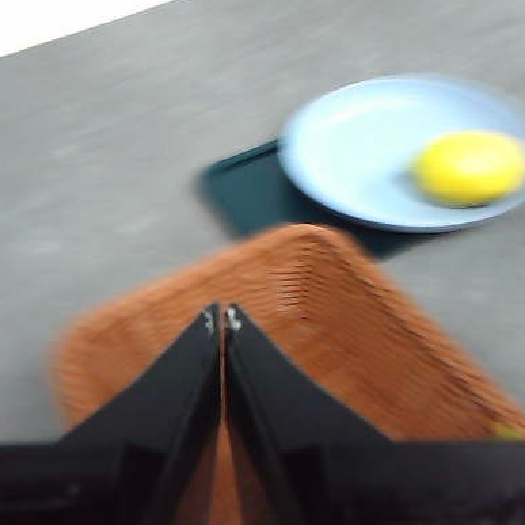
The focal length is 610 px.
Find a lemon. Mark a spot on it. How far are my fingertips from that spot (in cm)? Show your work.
Where the fingertips would meet: pixel (221, 324), depth: about 13.3 cm
Lemon: pixel (465, 168), depth: about 46.6 cm
Ahead = object depth - fingertip depth = 46.6 - 13.3 = 33.3 cm
Right of the fingertips: about 18.4 cm
Down from the fingertips: about -5.1 cm
Distance = sqrt(ahead^2 + right^2 + down^2) = sqrt(33.3^2 + 18.4^2 + (-5.1)^2) = 38.4 cm
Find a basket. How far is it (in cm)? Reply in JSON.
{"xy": [303, 280], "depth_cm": 42.1}
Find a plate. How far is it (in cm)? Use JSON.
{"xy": [352, 144], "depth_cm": 57.3}
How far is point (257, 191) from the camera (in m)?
0.540
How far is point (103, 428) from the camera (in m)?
0.082
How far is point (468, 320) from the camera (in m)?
0.425
